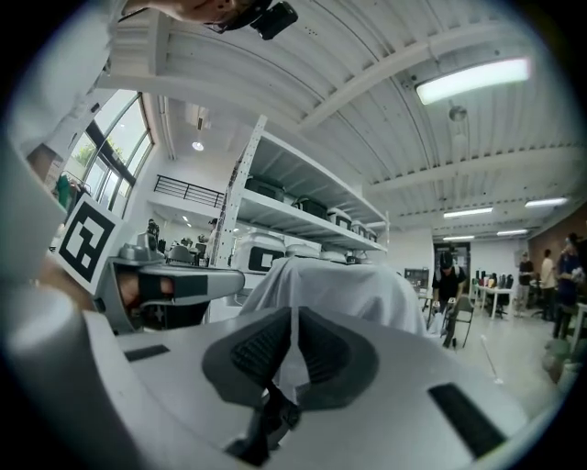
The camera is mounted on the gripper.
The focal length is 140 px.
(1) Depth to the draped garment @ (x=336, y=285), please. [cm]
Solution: ~16.6 centimeters
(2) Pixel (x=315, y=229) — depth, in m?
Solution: ~1.144 meters
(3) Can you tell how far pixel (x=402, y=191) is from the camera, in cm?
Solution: ~248.0 centimeters
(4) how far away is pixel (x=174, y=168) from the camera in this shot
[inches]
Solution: ~187.2 inches
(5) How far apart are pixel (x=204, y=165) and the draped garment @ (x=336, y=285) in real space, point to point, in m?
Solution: ~7.577 meters
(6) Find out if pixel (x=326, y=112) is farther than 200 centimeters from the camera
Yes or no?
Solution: No
